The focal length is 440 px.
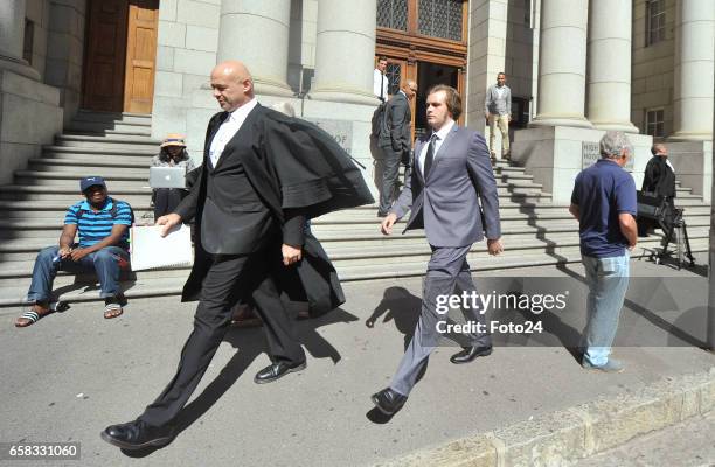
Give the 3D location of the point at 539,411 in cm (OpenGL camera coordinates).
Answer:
(116, -113, -278)

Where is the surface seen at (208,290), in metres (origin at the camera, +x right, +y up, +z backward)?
(-0.86, -0.33, -2.51)

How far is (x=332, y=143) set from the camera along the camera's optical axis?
2.70 meters

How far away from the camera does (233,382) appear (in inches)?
120

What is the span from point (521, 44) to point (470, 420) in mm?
12581

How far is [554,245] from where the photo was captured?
24.4 ft

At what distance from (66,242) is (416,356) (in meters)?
3.73

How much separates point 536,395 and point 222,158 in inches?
102

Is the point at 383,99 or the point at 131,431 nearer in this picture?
the point at 131,431

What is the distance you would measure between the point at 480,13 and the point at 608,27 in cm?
338

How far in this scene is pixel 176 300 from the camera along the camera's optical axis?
4.81m

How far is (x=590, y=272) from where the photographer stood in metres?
3.46

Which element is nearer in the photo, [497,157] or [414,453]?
[414,453]

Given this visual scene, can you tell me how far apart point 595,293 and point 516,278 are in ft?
9.36

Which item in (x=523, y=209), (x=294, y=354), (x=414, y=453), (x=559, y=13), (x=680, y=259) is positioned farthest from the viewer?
(x=559, y=13)

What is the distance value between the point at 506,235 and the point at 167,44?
771 centimetres

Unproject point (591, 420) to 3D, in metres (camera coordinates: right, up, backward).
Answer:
(1.31, -1.05, -2.43)

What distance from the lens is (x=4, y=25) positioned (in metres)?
6.05

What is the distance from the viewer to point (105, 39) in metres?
9.56

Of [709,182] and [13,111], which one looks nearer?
[13,111]

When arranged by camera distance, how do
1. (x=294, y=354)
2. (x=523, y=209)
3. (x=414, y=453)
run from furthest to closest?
(x=523, y=209)
(x=294, y=354)
(x=414, y=453)

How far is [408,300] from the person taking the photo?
16.9ft

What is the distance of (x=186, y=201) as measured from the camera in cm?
275
